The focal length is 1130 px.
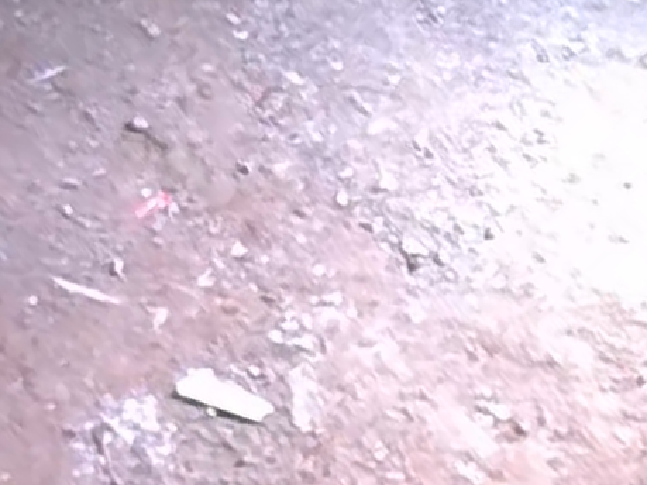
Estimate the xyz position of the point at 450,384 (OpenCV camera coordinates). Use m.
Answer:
(0.153, 0.173, 1.449)

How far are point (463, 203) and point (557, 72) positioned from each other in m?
0.270

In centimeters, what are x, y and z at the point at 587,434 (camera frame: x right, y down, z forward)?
(31.3, 22.9, 144.5)

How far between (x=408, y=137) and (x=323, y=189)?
15.3 centimetres

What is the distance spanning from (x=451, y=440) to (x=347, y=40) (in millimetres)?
590

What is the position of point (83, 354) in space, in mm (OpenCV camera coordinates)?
(-298, 140, 1395)

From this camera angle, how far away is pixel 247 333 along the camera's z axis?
4.688ft

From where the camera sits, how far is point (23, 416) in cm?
135.1

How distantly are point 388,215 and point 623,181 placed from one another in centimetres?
33.9

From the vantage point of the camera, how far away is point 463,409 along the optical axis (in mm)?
1437

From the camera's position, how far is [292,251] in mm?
1493

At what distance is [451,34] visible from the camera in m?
1.676

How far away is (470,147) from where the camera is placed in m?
1.608

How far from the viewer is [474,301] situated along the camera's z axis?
1.498m

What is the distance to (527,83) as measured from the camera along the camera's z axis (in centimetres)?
166.8

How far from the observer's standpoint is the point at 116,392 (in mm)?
1375
